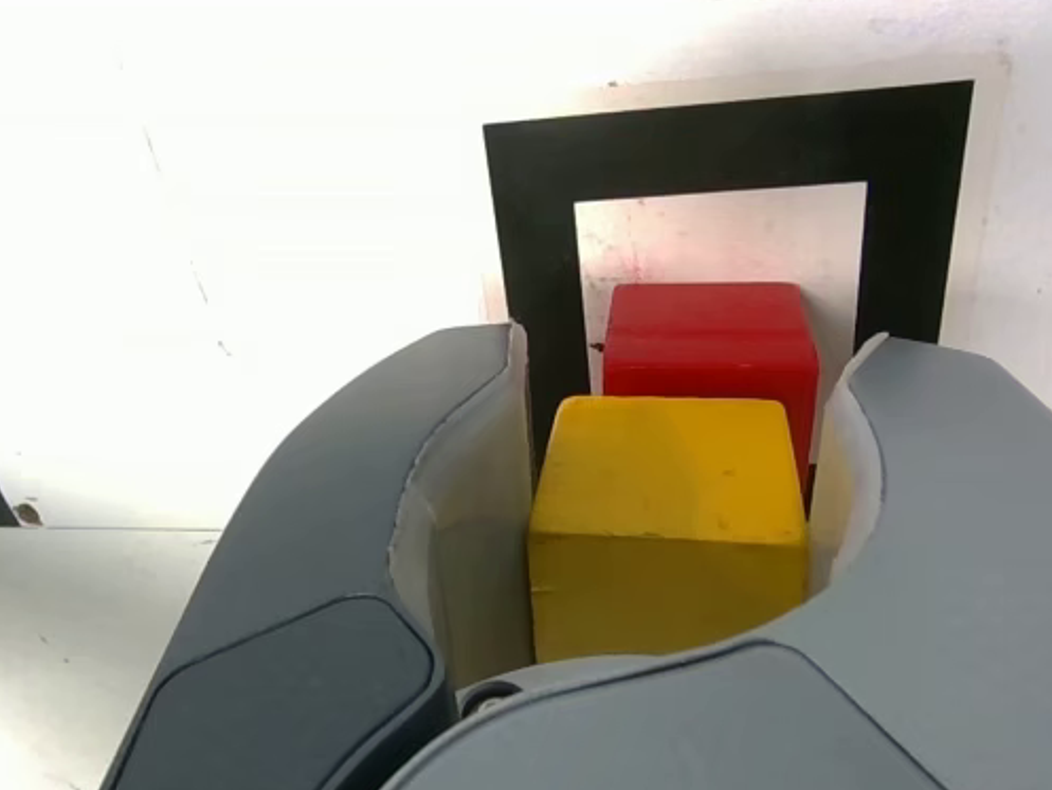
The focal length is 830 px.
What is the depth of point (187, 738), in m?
0.065
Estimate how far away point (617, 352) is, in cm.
15.7
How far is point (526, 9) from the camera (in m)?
0.164
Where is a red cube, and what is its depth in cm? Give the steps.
Location: (724, 339)
Opposite edges: (604, 385), (815, 385)
Apparent size = 815 - 604 = 211 px
Real size ≈ 3.8 cm
Distance from the camera = focal length · real size / apparent size = 830 · 3.8 / 211 = 14.9 cm
